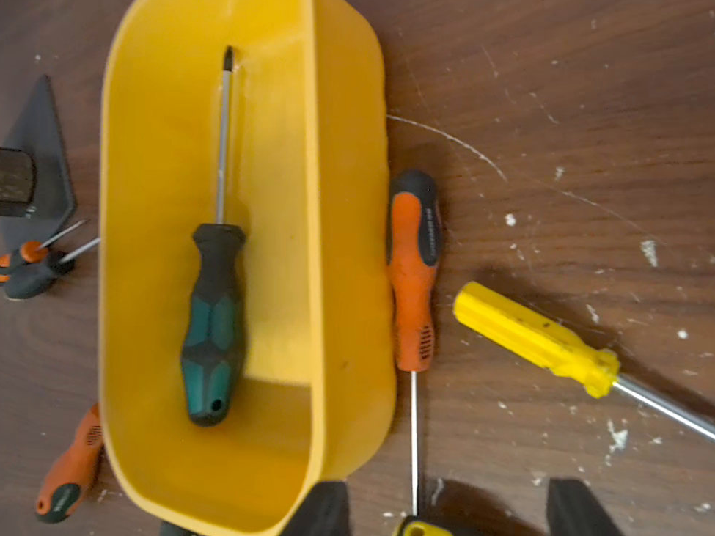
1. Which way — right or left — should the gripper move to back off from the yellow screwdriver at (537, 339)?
left
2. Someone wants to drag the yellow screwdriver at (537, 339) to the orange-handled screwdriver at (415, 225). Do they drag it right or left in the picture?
left
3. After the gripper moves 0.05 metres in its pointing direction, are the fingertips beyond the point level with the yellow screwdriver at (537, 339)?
no
